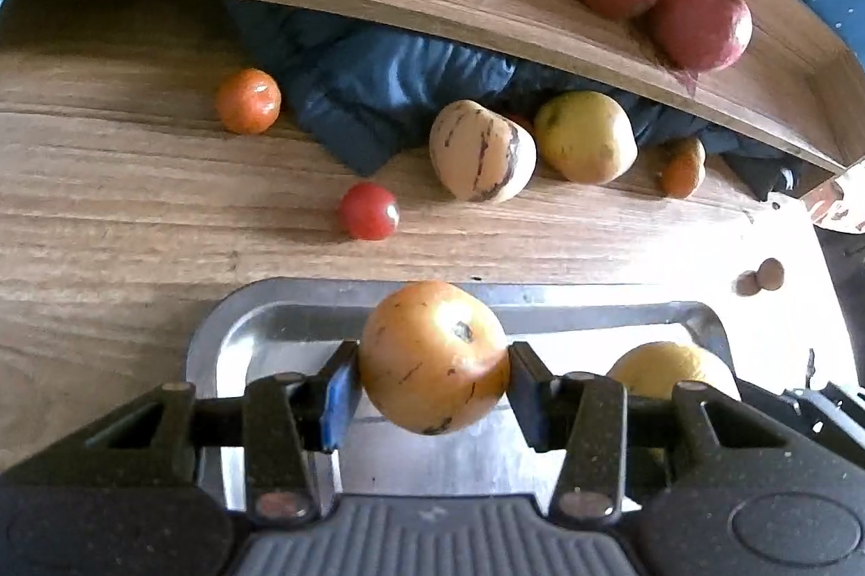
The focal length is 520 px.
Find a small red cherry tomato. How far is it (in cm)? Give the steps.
Location: (369, 209)
Edges: (338, 211), (398, 211)
Apparent size = 398 - 338 = 60 px
Physical size ≈ 2.5 cm
Distance from the camera = focal length × physical size / apparent size = 520 × 2.5 / 60 = 21.7 cm
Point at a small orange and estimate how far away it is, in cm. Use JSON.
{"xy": [249, 99], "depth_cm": 20.3}
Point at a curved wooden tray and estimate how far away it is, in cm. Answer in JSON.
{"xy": [799, 93], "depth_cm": 39.4}
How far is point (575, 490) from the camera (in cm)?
6.3
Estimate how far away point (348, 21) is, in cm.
21.5
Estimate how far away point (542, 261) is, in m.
0.26
